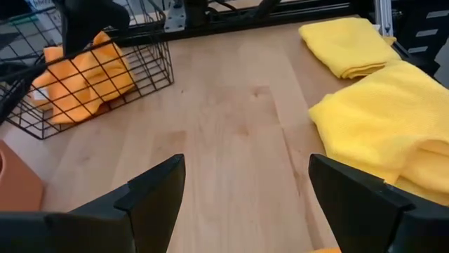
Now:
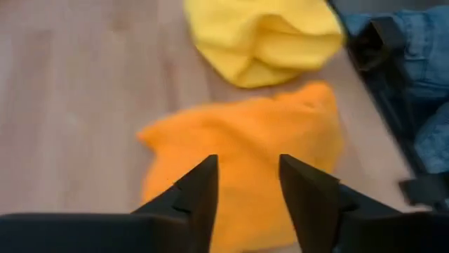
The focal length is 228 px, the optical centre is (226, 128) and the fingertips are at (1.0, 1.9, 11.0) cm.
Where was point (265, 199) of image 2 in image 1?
out of view
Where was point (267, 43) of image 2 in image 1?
[420, 163]
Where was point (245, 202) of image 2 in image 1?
out of view
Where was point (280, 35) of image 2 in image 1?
[440, 158]
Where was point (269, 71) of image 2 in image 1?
[420, 191]
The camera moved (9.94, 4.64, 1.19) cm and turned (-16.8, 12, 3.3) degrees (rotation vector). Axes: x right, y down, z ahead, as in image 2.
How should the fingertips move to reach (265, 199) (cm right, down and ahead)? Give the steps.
In image 1: out of view, so can't triangulate
Depth by eye ≈ 19.1 cm
Right of the camera = (x - centre x) · depth / focal length = (265 - 226) · 19.1 / 228 = 3.3 cm
Down from the camera = (y - centre y) · depth / focal length = (199 - 128) · 19.1 / 228 = 5.9 cm
Offset = (right, down, depth) - fingertips = (3.3, 5.9, 19.1) - (1.0, 1.9, 11.0) = (2.3, 4.0, 8.1) cm
Between the fingers? no
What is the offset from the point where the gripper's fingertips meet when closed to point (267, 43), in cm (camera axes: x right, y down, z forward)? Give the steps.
In image 1: (420, 163)
Lens distortion: small
With the camera's turn undone = (420, 163) rotated by (16.8, -12, -3.3) degrees = (350, 87)
Parallax in x = 350 - 267 = 83 px
Pixels from centre = 350 - 226 = 124 px
Depth = (focal length · move right - pixels from centre · move ahead) / parallax = (228 · 9.94 - 124 · 1.19) / 83 = (2266.32 - 147.56) / 83 = 2118.76 / 83 = 25.5 cm
Right of the camera = (x - centre x) · depth / focal length = (267 - 226) · 25.5 / 228 = 4.6 cm
Down from the camera = (y - centre y) · depth / focal length = (43 - 128) · 25.5 / 228 = -9.5 cm
Offset = (right, down, depth) - fingertips = (4.6, -9.5, 25.5) - (1.0, 1.9, 11.0) = (3.6, -11.4, 14.5) cm
Between the fingers? no
